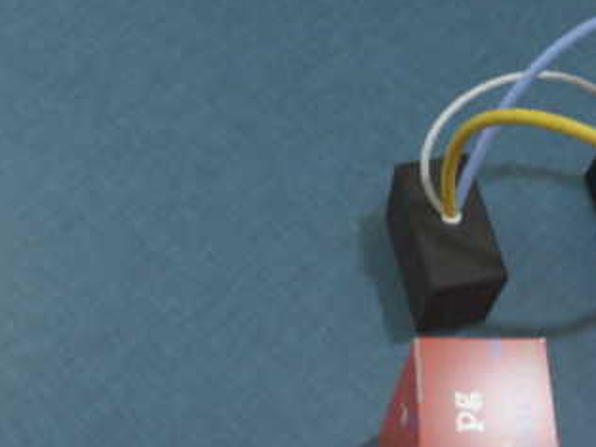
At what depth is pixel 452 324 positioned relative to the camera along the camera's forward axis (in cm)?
64.3

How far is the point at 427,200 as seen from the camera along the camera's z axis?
23.75 inches

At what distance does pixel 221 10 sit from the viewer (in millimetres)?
796

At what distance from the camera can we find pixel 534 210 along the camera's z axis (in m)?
0.699
